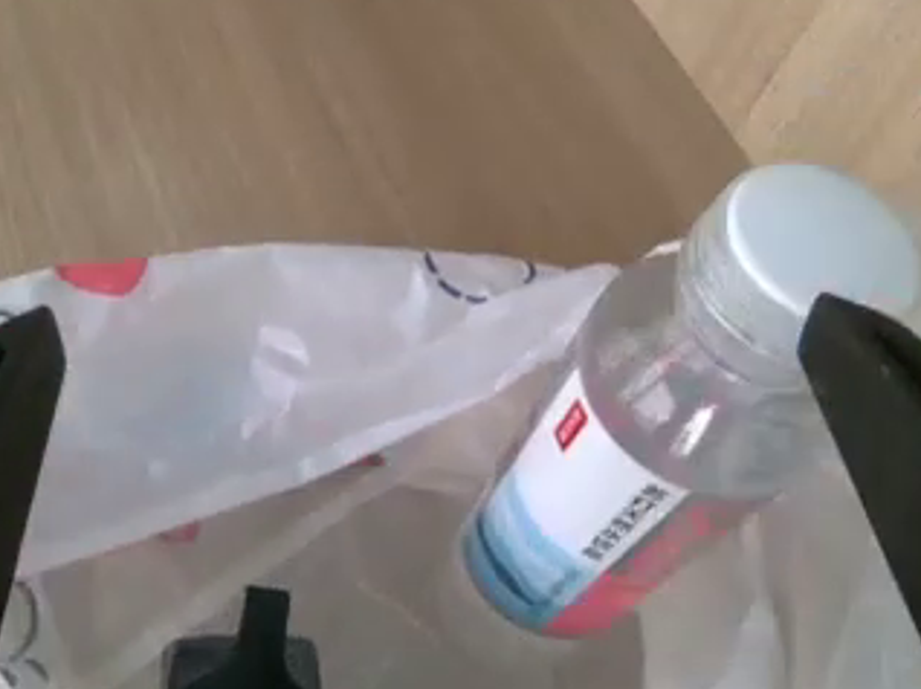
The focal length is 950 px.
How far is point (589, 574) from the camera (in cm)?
24.2
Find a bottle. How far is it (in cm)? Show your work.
Pixel: (682, 429)
Endpoints: (580, 331), (793, 476)
Span in the image = √((793 − 580)² + (476 − 331)²) = 258 px
Physical span ≈ 5.4 cm
Distance = focal length × physical span / span in the image = 950 × 5.4 / 258 = 19.9 cm
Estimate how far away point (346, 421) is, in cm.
26.8
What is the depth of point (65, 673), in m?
0.29
